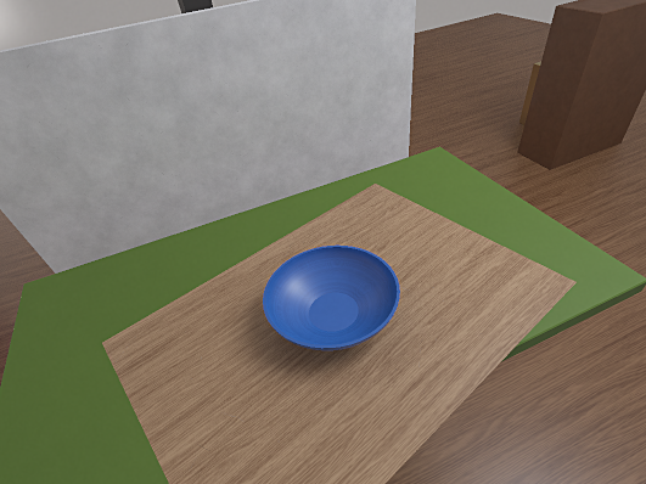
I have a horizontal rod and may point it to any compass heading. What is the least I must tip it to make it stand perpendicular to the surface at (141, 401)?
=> Approximately 90 deg.
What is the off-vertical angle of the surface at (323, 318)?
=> Approximately 90 deg.
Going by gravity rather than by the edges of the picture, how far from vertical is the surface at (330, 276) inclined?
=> Approximately 60 deg.
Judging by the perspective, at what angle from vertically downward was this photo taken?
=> Approximately 50 deg.
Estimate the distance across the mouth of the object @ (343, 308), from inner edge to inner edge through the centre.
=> Approximately 19.6 cm.
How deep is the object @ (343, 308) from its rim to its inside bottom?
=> Approximately 4.9 cm.
